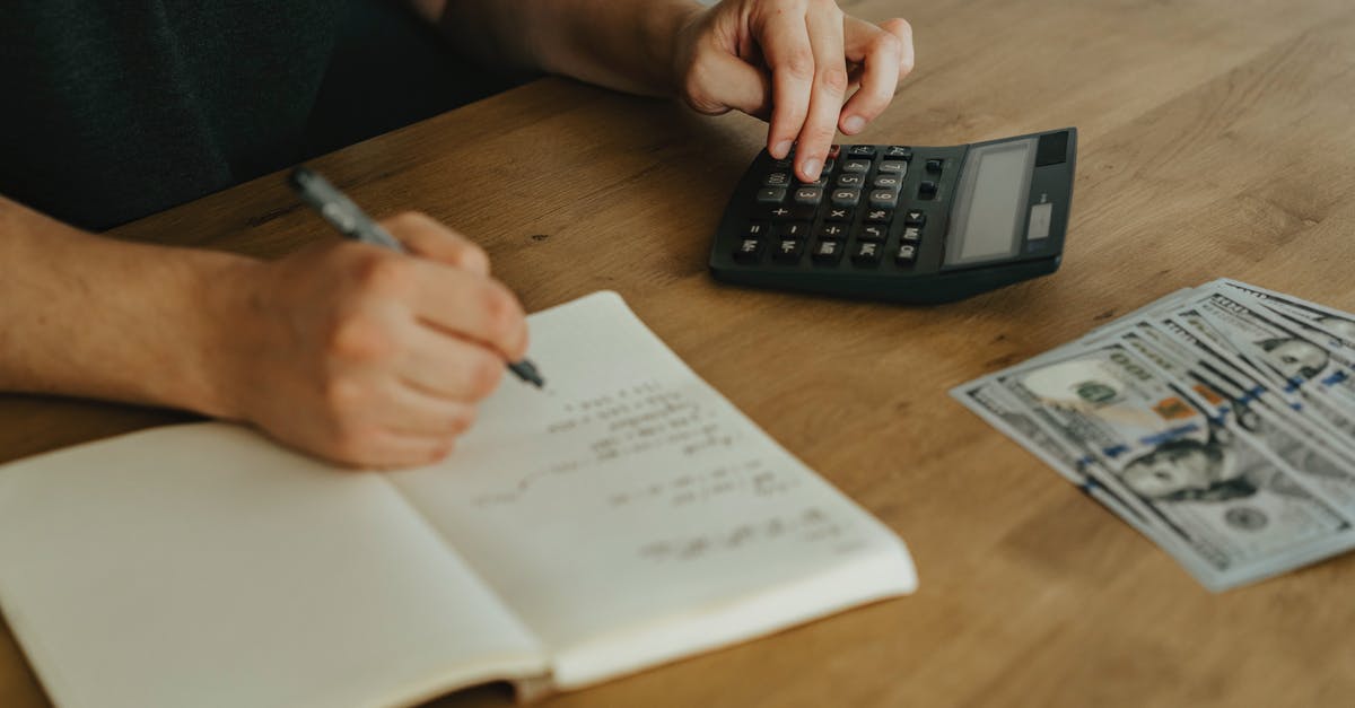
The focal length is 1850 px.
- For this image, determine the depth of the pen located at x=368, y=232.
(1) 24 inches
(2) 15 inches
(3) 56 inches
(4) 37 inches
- (1) 24 inches
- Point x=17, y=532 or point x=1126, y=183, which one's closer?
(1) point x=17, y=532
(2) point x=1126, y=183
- (1) point x=17, y=532
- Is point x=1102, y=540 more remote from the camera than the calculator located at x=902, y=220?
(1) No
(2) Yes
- (1) No
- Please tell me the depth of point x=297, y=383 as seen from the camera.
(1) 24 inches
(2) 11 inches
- (1) 24 inches
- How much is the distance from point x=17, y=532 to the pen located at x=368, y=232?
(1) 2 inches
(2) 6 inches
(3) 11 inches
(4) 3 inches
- (2) 6 inches
